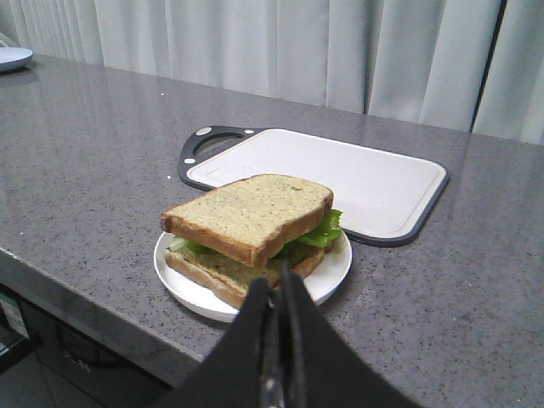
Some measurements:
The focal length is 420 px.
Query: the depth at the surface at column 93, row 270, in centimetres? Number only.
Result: 39.3
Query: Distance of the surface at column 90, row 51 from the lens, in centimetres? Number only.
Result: 118.5
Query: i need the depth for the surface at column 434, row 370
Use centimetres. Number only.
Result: 29.9
